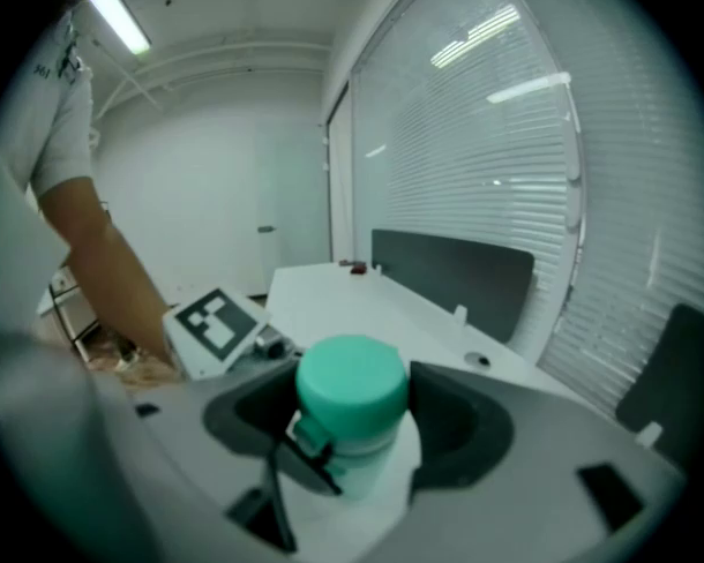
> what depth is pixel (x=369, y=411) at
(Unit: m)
About 0.062 m from the camera.
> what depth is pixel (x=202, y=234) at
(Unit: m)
About 1.748 m from the camera.
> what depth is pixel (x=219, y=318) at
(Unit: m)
About 0.122 m from the camera.
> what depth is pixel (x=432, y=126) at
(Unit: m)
About 0.483 m from the camera.
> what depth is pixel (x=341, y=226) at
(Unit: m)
About 2.191 m from the camera.
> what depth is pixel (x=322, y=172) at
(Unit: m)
About 1.980 m from the camera.
